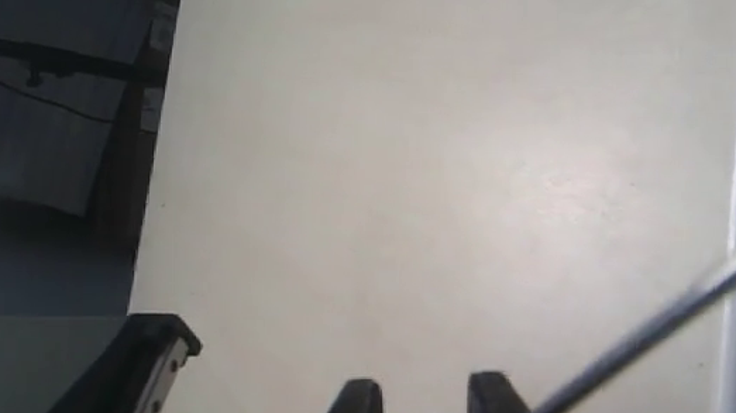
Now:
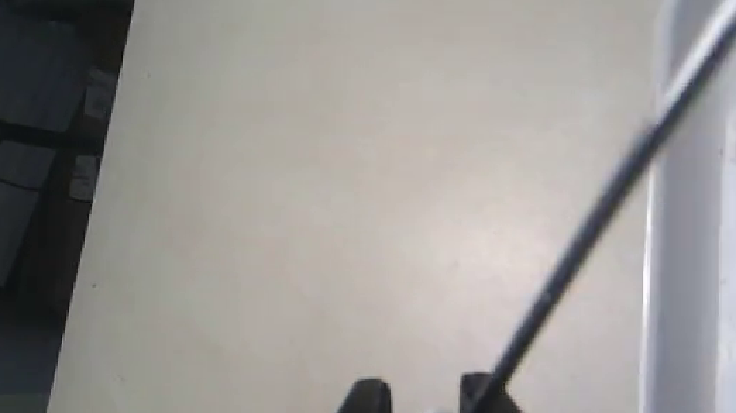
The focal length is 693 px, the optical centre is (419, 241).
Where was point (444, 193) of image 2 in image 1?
[513, 89]
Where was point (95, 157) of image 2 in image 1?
[159, 89]
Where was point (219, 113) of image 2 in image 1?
[279, 26]
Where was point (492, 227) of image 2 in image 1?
[565, 121]
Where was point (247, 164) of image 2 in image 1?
[308, 75]
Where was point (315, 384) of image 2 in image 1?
[378, 292]
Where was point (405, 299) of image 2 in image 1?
[470, 202]
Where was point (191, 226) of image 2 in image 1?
[254, 143]
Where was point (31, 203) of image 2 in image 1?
[104, 135]
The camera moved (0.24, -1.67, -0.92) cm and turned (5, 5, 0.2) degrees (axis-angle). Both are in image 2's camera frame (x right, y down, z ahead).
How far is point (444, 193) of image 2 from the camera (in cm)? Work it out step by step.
In image 1: (513, 89)
Lens distortion: small
With the camera's turn undone = (513, 89) rotated by (-5, -5, -0.2) degrees = (451, 152)
Disparity in y = 152 - 193 = -41 px
Pixels from centre = 152 - 241 = -89 px
Depth = (focal length · move down - pixels from centre · move ahead) / disparity = (693 · (-1.67) - (-89) · (-0.92)) / (-41) = (-1157.31 - 81.88) / (-41) = -1239.19 / (-41) = 30.2 cm
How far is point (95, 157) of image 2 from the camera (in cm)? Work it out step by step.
In image 1: (159, 89)
Lens distortion: small
With the camera's turn undone = (159, 89) rotated by (-5, -5, -0.2) degrees = (92, 148)
Disparity in y = 148 - 157 = -9 px, too small to triangulate
Estimated depth ≈ 140.9 cm
